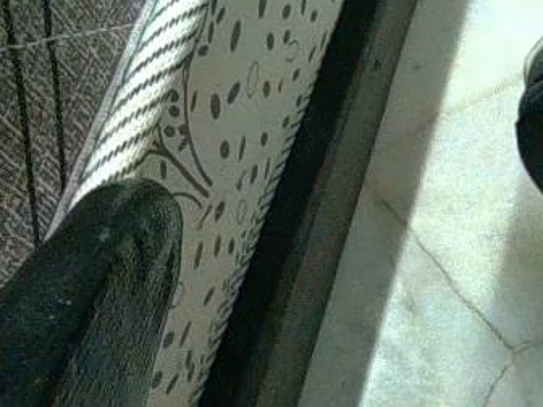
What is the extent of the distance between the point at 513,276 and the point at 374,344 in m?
0.132

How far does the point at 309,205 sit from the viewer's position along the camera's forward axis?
301 millimetres

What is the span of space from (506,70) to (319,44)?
1.265 feet

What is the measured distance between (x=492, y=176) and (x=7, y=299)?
54.7 centimetres

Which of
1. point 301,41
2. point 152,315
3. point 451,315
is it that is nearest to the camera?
point 152,315

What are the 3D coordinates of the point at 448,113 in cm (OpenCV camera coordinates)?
(16.3, -8.3, 59.0)

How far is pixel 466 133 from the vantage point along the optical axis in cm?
58.3

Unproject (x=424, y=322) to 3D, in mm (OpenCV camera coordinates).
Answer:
(127, 99, 540)

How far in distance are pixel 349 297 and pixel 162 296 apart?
467mm

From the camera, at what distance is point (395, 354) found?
534mm

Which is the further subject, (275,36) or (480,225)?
(480,225)

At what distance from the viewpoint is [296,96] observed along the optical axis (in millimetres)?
251

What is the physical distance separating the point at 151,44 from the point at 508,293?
0.474 m

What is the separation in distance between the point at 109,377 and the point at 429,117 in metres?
0.551

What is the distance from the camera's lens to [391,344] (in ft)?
1.761

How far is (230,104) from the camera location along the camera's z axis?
167mm

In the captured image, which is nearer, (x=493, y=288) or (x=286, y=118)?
(x=286, y=118)

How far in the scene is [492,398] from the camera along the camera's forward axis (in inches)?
20.17

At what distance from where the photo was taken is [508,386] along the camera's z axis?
1.685 feet

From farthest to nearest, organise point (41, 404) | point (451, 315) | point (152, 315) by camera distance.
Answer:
point (451, 315) > point (152, 315) > point (41, 404)

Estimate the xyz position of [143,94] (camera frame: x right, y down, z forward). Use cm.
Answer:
(-2.5, -2.1, 12.9)

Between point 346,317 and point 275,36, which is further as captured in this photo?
point 346,317

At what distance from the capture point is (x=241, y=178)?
7.39 inches
